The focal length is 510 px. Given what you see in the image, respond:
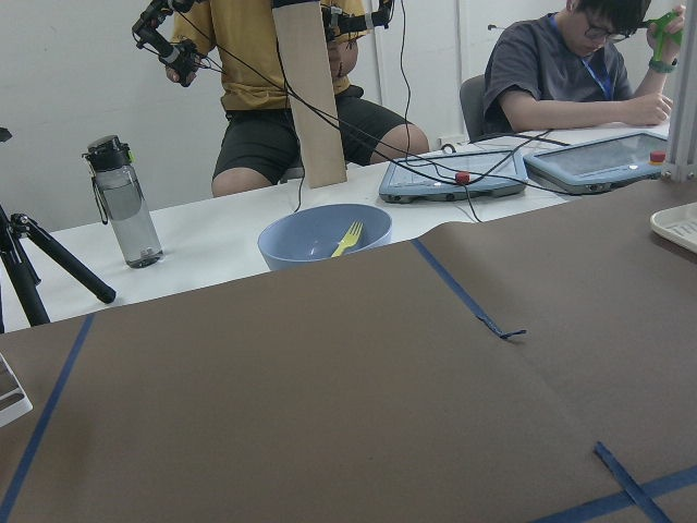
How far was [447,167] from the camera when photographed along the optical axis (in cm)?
102.0

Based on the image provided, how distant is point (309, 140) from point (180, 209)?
0.347 metres

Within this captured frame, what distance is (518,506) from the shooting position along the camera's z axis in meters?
0.305

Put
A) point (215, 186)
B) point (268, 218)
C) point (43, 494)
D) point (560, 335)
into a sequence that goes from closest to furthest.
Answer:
1. point (43, 494)
2. point (560, 335)
3. point (268, 218)
4. point (215, 186)

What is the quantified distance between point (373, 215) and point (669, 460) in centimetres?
52.2

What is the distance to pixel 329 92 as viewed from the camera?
1.125 meters

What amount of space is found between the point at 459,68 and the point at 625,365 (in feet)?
7.708

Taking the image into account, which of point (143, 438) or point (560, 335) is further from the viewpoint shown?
point (560, 335)

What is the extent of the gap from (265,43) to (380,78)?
3.424 ft

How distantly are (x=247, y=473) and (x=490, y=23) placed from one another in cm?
255.7

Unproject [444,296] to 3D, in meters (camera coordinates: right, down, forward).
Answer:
(0.098, 0.033, 0.517)

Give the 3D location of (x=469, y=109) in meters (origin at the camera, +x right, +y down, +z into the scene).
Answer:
(0.378, -0.484, 1.584)

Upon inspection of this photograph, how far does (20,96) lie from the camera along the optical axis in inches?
80.39

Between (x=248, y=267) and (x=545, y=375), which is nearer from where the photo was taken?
(x=545, y=375)

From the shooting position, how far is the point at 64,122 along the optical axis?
2.124 metres

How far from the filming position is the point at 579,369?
15.69 inches

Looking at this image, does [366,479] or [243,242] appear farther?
[243,242]

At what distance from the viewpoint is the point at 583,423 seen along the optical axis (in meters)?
0.352

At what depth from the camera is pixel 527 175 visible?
98.6cm

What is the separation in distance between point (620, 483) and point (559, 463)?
0.117ft

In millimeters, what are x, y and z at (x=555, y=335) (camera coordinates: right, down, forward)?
(180, 61, 440)

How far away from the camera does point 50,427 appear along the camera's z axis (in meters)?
0.425

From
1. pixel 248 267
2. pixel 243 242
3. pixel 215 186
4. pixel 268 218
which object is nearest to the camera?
pixel 248 267
